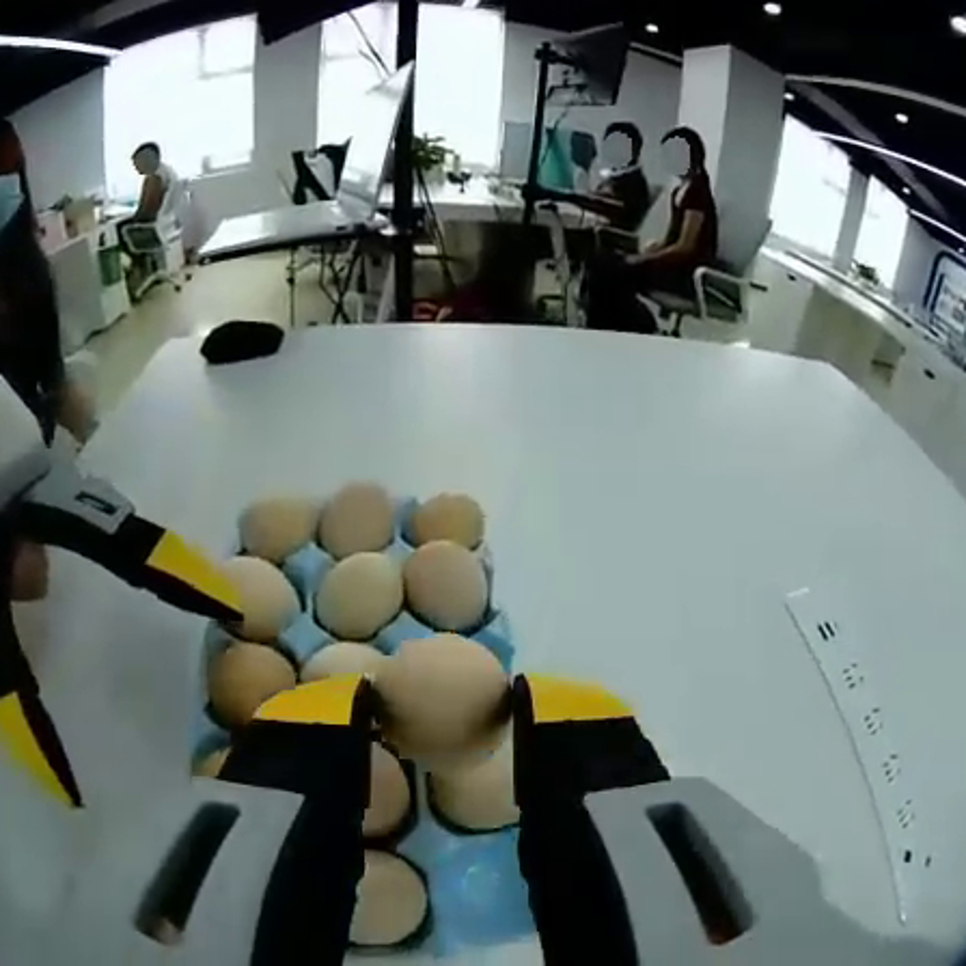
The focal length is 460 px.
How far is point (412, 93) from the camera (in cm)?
52.7
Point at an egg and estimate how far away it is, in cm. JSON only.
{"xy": [445, 576], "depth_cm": 20.5}
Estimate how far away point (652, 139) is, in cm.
338.9
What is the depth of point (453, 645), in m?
0.12
